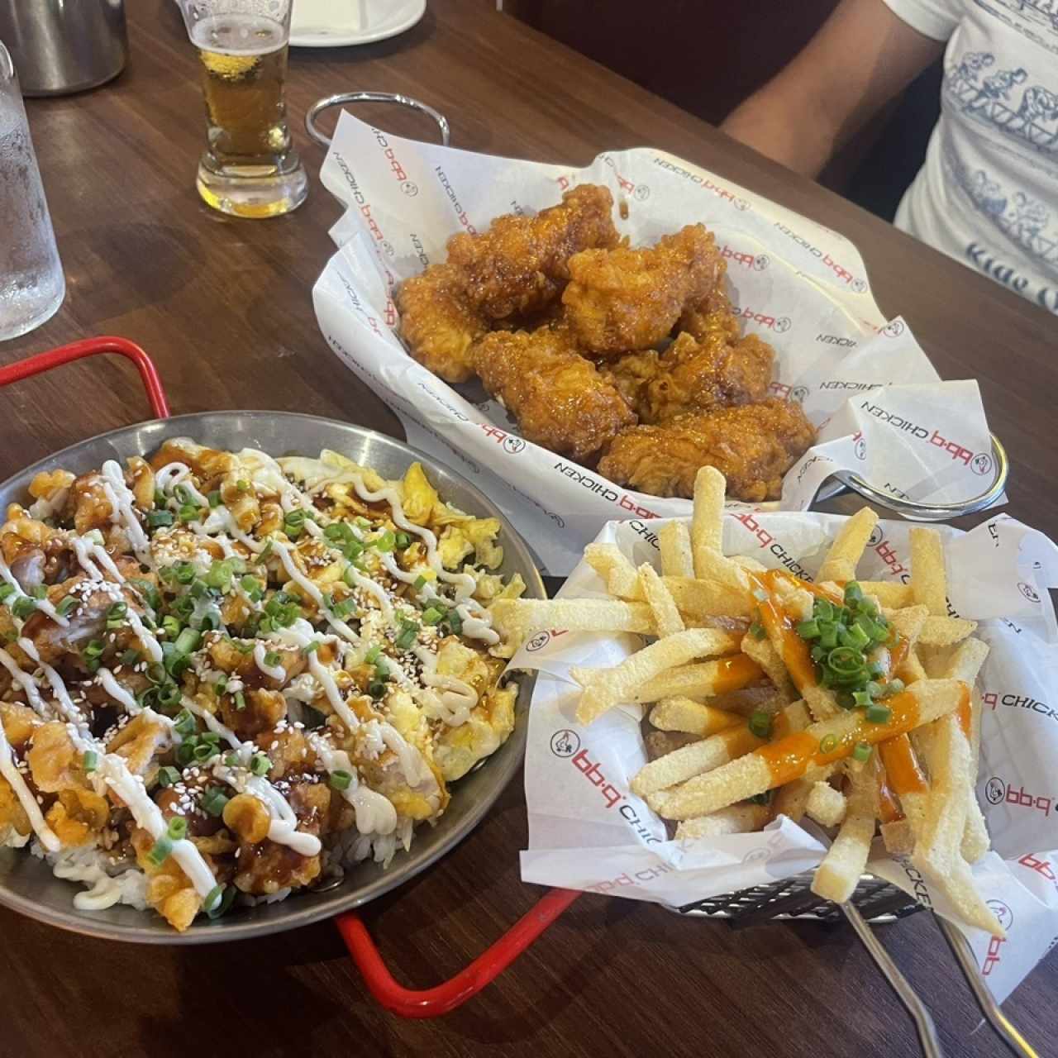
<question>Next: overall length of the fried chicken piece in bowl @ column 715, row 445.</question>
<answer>3.6 inches</answer>
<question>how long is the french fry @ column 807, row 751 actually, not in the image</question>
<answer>4.1 inches</answer>
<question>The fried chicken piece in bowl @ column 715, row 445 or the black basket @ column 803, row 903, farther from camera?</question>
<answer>the fried chicken piece in bowl</answer>
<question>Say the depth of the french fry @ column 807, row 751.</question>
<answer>18.5 inches</answer>
